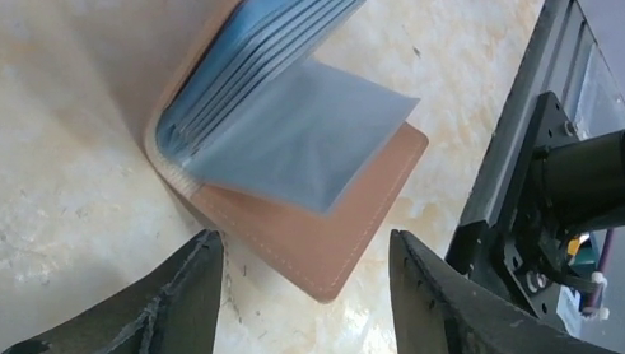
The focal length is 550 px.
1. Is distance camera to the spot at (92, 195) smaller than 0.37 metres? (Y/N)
Y.
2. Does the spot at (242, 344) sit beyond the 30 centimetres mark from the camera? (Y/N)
N.
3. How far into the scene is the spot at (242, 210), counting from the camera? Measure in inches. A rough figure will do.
7 inches.
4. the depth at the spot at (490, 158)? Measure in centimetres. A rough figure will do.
37 centimetres.
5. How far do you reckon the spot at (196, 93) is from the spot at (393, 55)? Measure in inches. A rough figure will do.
7 inches.
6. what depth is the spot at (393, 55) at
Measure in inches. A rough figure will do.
12 inches.
